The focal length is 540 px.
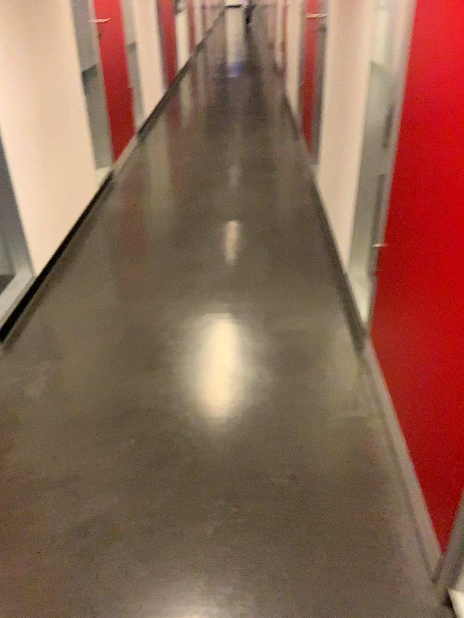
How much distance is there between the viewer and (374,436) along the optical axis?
179 centimetres

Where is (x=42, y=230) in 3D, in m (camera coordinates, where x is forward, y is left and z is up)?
(2.74, 0.97, 0.40)

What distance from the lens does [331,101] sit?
257cm

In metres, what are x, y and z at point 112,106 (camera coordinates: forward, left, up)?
(4.60, 1.02, 1.74)

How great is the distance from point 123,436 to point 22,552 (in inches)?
18.5

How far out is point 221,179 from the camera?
13.6 feet

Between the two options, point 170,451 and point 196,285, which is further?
point 196,285

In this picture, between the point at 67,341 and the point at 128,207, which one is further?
the point at 128,207

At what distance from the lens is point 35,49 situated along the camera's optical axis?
2.65 m

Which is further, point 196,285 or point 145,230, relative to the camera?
point 145,230

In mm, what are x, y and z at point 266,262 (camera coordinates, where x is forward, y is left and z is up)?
(2926, -188, 252)

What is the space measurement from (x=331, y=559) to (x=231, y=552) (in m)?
0.27

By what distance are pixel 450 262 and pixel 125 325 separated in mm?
1582

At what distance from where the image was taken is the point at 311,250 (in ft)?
10.0

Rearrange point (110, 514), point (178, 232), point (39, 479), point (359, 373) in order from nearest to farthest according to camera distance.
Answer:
point (110, 514) → point (39, 479) → point (359, 373) → point (178, 232)

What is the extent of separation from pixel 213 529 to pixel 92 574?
13.2 inches

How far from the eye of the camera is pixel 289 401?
1969mm

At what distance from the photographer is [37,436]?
1828 mm

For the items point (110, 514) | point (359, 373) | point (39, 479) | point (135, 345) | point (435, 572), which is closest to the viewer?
point (435, 572)

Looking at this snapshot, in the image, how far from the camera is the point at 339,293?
261 centimetres

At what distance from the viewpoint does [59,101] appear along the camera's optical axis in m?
3.04

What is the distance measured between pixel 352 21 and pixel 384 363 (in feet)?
4.68

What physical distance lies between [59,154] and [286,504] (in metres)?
2.34
